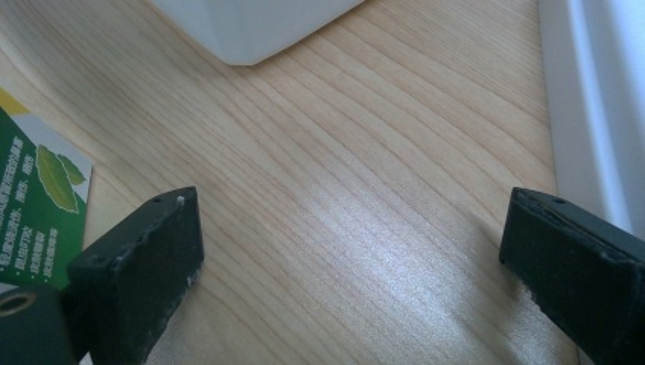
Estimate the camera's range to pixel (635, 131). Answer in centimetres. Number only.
9.9
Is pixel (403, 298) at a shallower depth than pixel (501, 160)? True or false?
true
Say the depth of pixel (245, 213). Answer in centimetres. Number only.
10.7
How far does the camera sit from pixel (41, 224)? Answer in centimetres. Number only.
8.7
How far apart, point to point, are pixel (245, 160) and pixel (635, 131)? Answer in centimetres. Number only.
12.2
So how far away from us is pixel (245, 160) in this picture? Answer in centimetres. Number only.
11.6
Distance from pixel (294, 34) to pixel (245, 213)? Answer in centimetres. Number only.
7.1
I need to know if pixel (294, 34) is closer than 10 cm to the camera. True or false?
false
